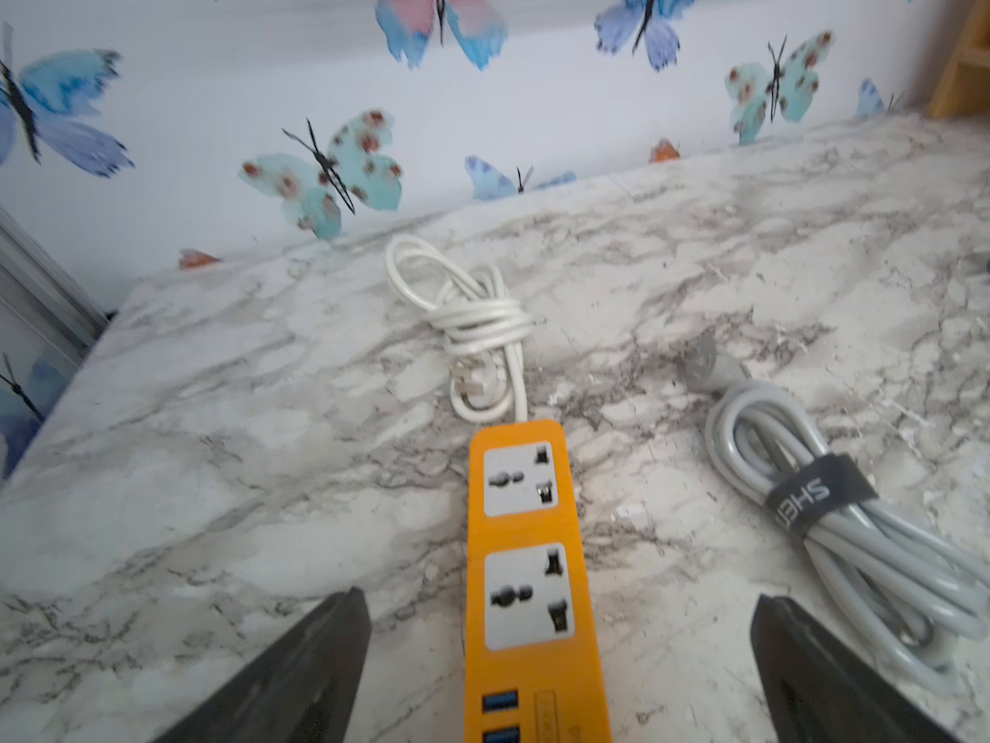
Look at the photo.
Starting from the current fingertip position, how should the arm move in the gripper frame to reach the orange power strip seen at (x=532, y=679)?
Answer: Travel 0.9 centimetres left, 6.8 centimetres down and 2.5 centimetres forward.
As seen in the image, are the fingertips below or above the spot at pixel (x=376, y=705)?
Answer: In the image, the fingertips are above the spot at pixel (x=376, y=705).
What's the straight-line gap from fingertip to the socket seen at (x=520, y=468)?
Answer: Distance is 10.9 centimetres.
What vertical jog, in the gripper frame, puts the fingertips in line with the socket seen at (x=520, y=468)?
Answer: In the gripper frame, the vertical correction needed to align with the socket seen at (x=520, y=468) is 4.0 centimetres down.
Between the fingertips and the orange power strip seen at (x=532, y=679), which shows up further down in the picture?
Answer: The orange power strip seen at (x=532, y=679) is further down in the picture.
